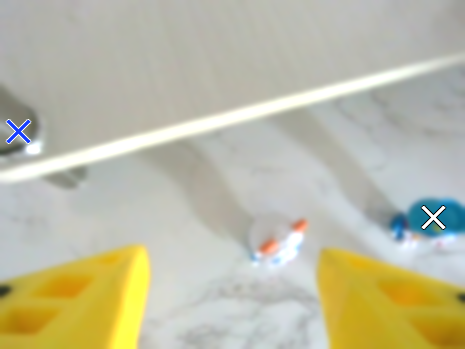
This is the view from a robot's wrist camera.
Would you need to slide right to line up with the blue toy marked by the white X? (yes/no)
Yes
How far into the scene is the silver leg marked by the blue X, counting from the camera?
0.123 m
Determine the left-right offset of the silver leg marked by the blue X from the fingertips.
0.095 m left
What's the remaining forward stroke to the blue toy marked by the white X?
0.068 m
